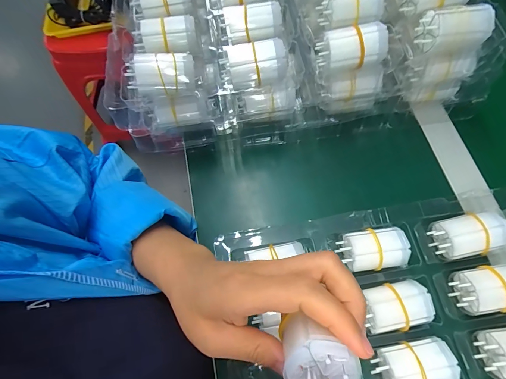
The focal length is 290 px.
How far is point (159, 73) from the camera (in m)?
0.263
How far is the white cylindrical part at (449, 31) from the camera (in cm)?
28.3
